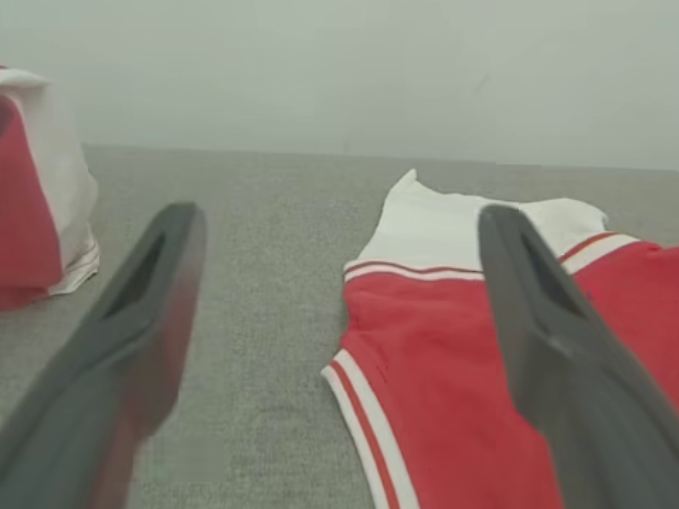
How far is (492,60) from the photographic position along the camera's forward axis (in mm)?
638

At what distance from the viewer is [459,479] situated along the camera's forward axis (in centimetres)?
25.0

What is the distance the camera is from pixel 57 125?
0.27 metres

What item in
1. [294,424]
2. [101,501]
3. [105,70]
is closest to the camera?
[101,501]

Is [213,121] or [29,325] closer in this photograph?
[29,325]

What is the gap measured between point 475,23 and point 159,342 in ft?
1.95

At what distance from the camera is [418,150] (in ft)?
2.23

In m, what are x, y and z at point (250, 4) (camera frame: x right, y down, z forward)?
(-0.078, -0.216, 0.578)

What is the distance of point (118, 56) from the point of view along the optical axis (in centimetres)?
58.6

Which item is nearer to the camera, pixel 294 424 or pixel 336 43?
pixel 294 424

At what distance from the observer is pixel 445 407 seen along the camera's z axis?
0.27 meters

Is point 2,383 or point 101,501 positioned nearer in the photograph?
point 101,501

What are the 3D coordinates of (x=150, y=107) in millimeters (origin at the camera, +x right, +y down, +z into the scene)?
(-172, -134, 615)

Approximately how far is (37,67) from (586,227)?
46.8 cm

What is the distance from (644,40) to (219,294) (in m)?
0.53

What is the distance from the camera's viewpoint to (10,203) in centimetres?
26.0

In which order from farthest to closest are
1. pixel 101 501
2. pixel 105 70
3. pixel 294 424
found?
pixel 105 70 → pixel 294 424 → pixel 101 501

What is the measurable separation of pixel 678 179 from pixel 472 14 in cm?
22.8

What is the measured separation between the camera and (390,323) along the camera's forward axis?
0.968ft

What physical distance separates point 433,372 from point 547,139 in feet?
1.55

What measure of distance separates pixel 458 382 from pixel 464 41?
427 mm

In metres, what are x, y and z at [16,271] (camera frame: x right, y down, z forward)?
(-0.132, 0.007, 0.280)

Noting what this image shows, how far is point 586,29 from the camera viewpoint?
2.076 ft
